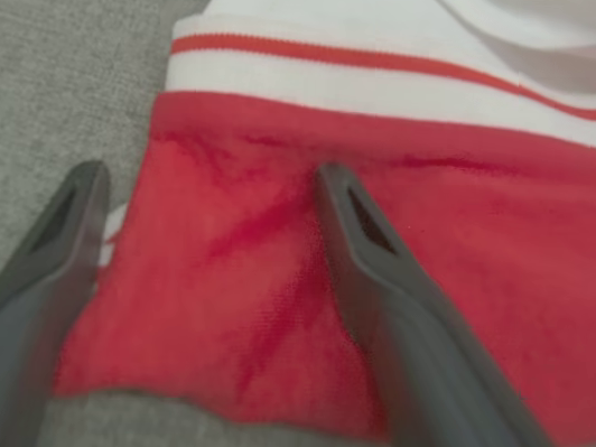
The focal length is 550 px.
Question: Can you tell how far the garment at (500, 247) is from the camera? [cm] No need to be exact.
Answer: It's 11 cm away.

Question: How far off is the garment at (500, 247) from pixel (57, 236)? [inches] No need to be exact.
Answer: Roughly 3 in in a straight line.

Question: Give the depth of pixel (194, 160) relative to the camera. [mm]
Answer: It's 105 mm away.

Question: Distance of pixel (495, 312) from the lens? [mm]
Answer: I'd estimate 104 mm.

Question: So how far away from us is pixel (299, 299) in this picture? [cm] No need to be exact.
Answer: Close to 10 cm.

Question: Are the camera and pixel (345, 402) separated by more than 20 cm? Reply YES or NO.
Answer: NO

